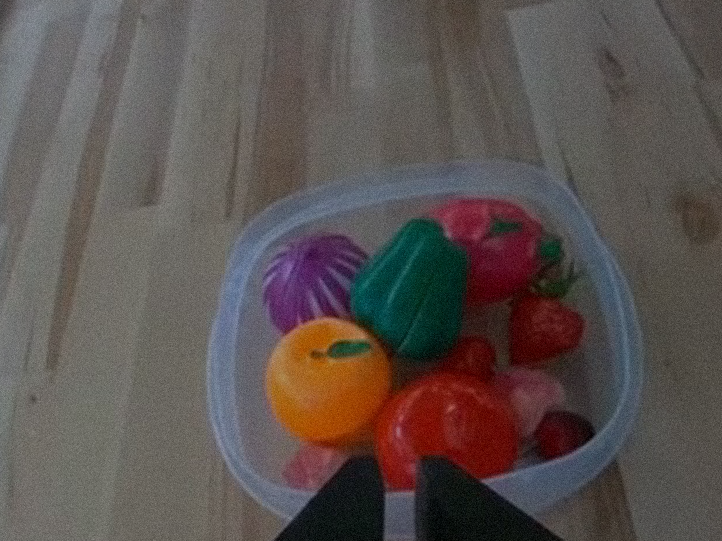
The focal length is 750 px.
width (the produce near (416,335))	47 millimeters
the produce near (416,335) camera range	303 millimeters
